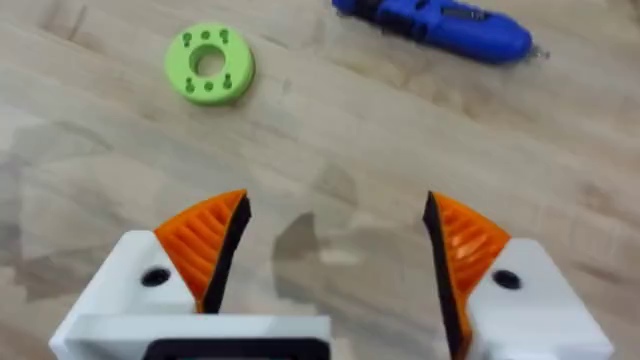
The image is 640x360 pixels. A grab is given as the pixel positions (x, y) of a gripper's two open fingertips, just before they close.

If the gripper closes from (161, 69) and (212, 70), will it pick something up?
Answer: Yes

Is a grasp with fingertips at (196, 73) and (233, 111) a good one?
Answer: No

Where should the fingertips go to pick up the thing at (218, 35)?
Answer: [[182, 112], [220, 67]]

